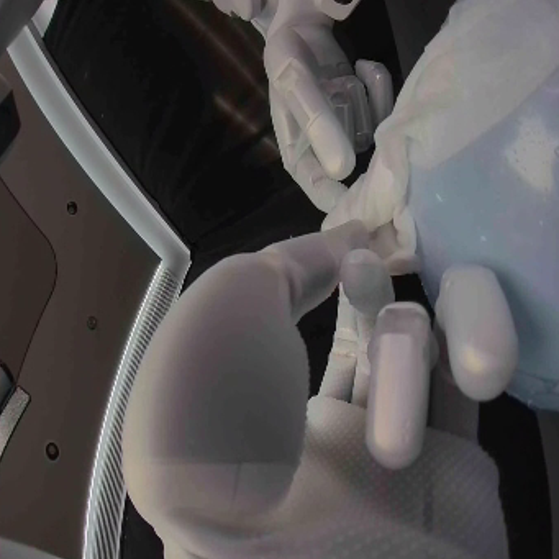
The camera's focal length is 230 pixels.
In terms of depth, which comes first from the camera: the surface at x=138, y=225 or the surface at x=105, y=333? the surface at x=105, y=333
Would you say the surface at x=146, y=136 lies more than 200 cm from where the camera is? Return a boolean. false
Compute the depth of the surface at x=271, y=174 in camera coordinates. approximately 109.9 cm
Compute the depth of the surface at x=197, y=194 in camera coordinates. approximately 124.1 cm
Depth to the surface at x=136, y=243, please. approximately 120.4 cm
